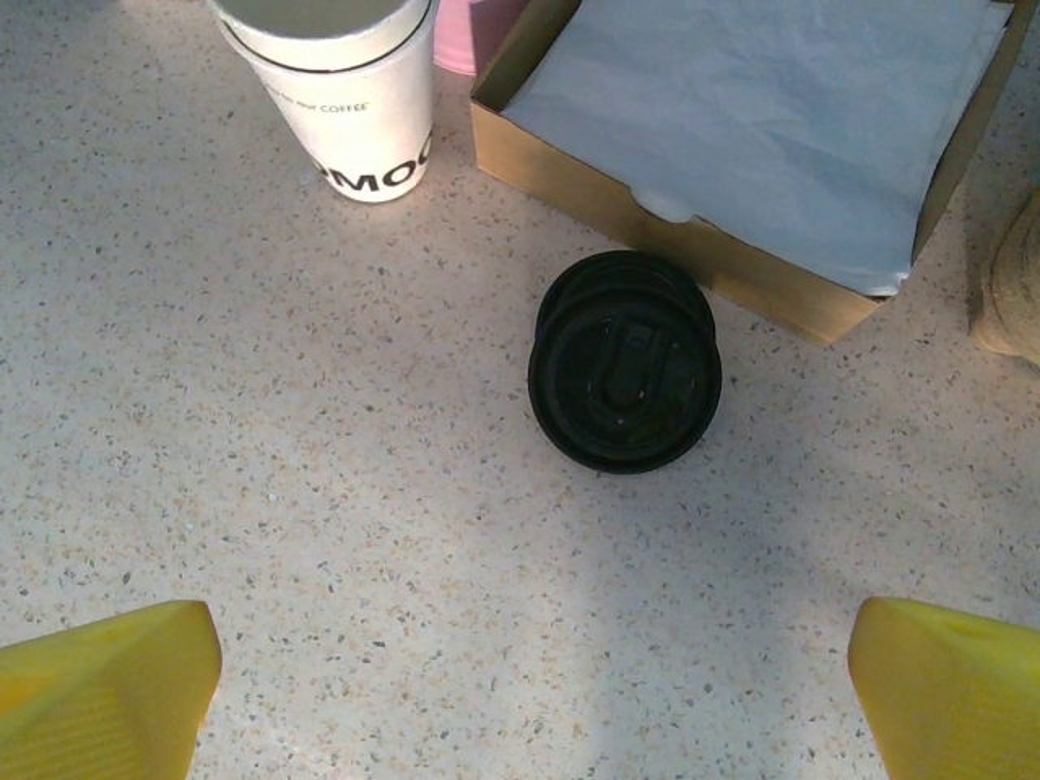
To grasp the black lid at pixel (x=626, y=369), the gripper must open about 8.7 cm.
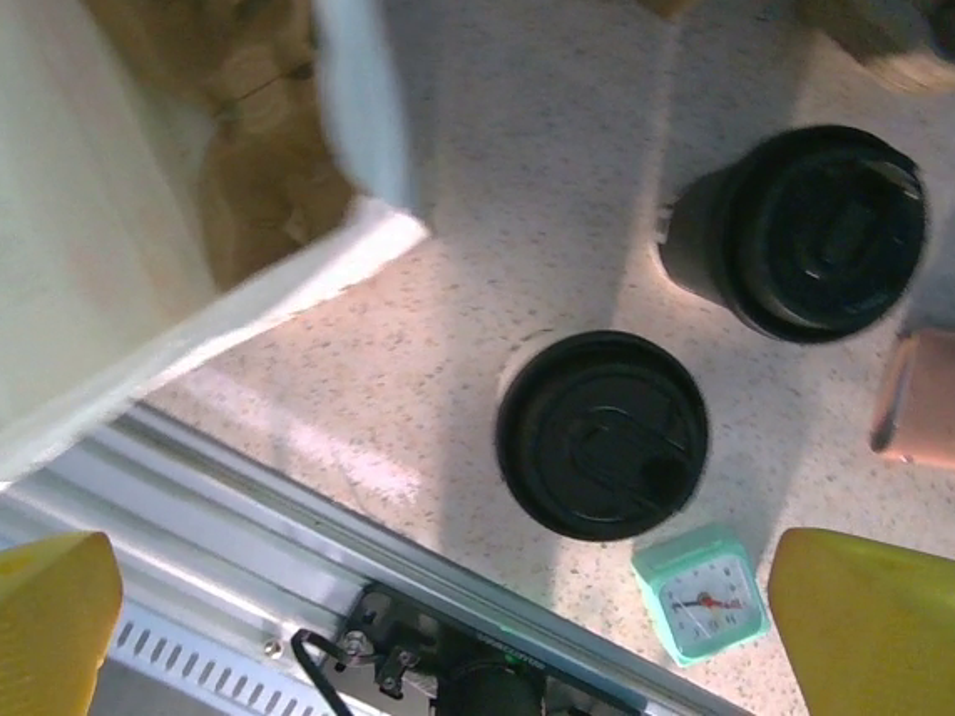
To grasp the small teal clock, the gripper must open about 6.3 cm.
